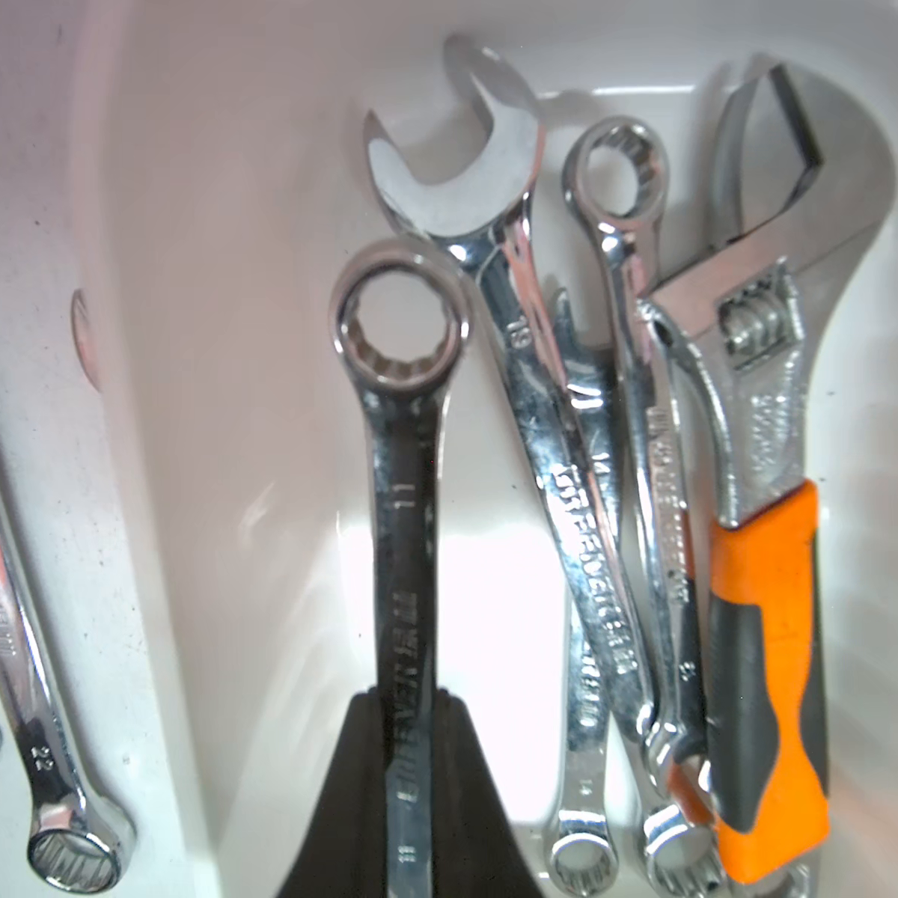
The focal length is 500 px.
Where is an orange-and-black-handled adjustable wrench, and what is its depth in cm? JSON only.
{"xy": [750, 301], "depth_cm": 10.9}
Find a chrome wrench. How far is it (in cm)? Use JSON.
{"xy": [686, 871], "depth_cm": 15.9}
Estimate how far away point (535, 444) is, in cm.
12.9
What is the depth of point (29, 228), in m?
0.13
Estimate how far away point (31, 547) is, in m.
0.15
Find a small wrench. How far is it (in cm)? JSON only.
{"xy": [396, 472], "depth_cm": 8.1}
